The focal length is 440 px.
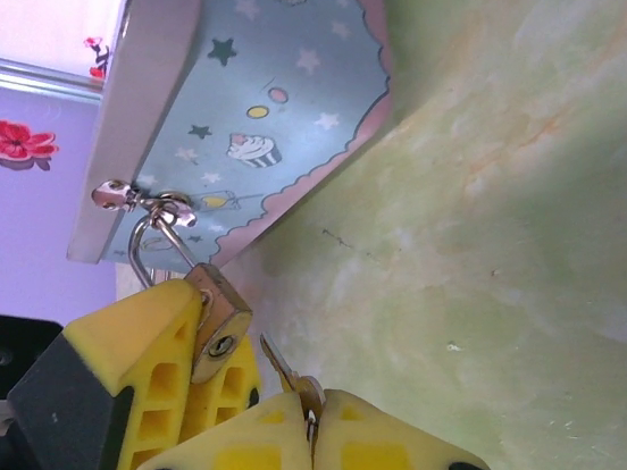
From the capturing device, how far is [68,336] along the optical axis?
12.8 cm

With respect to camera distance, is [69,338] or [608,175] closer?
[608,175]

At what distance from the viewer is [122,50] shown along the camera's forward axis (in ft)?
0.354

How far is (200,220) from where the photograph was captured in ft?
0.616

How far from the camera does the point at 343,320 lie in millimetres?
179

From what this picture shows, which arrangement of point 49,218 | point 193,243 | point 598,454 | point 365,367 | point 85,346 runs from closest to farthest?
point 598,454, point 85,346, point 365,367, point 193,243, point 49,218

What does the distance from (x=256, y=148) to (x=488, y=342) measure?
0.300 feet

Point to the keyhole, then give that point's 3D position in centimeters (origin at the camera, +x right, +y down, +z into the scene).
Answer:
(230, 342), at (-2.6, 3.4, 13.8)

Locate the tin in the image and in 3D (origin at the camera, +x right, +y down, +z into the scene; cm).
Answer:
(277,97), at (-1.0, -3.9, 12.6)

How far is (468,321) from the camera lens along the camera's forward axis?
12.9cm

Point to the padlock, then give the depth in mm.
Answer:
[220, 318], 132 mm

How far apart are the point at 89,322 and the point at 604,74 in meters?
0.150

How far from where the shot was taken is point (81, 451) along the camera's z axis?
11.1 cm

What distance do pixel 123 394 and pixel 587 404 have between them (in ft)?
0.370

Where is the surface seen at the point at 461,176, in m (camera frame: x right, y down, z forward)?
(0.044, -0.017, 0.134)

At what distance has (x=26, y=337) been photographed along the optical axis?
7.34 inches

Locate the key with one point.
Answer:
(281, 370)

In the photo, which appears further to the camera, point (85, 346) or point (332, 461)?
point (85, 346)

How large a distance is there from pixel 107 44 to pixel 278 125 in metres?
0.718

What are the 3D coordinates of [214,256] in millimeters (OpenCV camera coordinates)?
(-50, 11, 223)

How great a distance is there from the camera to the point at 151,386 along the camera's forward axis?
0.407 ft
